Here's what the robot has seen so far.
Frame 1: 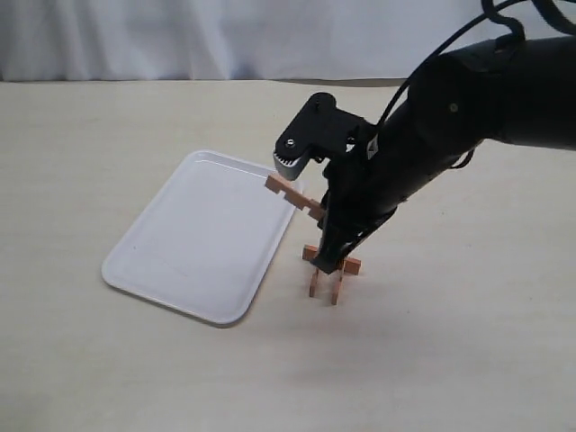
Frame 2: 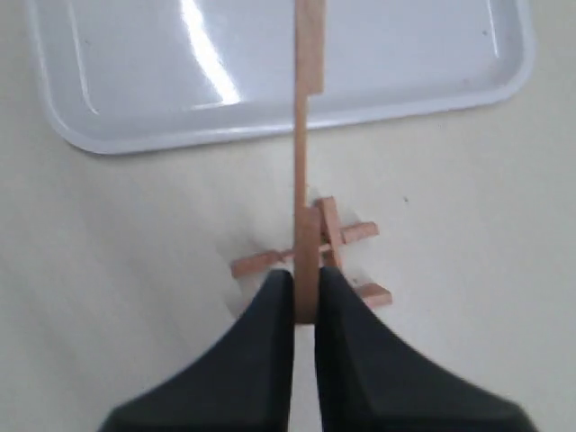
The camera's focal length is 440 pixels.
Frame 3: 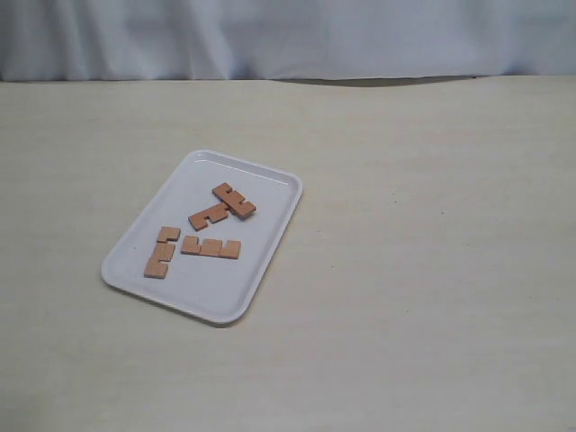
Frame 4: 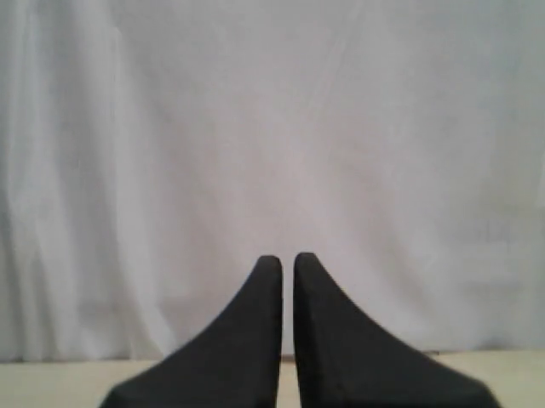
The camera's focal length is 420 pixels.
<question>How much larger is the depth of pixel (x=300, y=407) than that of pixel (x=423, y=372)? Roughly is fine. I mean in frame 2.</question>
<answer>Pixel (x=300, y=407) is farther by 6 inches.</answer>
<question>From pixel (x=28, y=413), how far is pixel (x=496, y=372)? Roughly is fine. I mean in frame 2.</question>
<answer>The distance is about 9 inches.</answer>
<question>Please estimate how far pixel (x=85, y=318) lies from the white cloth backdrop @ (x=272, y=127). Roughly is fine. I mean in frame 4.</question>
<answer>About 20 inches apart.</answer>
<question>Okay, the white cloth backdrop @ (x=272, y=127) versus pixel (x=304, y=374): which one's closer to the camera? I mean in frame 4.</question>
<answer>Pretty sure it's pixel (x=304, y=374).</answer>
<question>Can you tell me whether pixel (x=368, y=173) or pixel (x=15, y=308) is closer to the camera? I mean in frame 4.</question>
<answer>It looks like pixel (x=368, y=173) is nearer.</answer>
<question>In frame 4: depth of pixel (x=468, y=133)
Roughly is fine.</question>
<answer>Somewhere near 23 inches.</answer>
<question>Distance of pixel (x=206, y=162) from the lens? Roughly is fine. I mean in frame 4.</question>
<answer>Depth: 25 inches.</answer>
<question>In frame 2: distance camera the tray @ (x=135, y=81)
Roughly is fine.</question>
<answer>Roughly 9 inches.</answer>
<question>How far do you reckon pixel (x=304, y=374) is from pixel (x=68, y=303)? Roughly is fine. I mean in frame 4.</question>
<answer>Around 31 inches.</answer>
